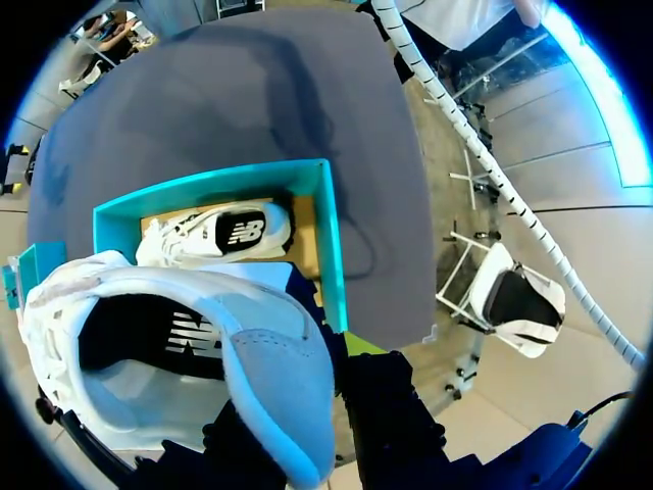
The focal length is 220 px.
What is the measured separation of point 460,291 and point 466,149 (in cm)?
108.4

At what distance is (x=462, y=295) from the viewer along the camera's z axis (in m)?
1.312

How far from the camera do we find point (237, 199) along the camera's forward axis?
1.103ft

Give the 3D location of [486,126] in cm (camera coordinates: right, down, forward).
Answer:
(138.1, -106.2, 122.9)

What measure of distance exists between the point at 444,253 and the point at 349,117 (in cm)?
119.2

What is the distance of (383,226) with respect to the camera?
1.281 ft

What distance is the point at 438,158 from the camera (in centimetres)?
123.6

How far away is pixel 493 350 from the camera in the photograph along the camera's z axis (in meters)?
1.159

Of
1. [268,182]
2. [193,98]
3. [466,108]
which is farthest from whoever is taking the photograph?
[466,108]

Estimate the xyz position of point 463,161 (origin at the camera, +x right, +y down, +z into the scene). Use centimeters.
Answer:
(103.7, -65.9, 127.4)

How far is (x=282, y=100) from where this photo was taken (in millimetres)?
352

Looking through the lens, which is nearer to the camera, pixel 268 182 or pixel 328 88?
pixel 268 182

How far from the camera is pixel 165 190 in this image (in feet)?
0.703

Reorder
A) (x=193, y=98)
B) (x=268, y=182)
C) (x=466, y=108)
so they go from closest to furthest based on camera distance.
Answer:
1. (x=268, y=182)
2. (x=193, y=98)
3. (x=466, y=108)

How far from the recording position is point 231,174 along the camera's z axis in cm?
22.0

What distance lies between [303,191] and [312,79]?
276mm

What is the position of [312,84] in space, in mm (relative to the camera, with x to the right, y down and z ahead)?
(-26, -351, 359)

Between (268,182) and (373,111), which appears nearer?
(268,182)

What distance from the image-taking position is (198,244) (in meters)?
0.243

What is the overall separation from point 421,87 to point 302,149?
159.5cm

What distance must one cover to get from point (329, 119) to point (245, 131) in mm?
163

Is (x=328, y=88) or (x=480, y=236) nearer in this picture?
(x=328, y=88)

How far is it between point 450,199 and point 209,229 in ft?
4.785
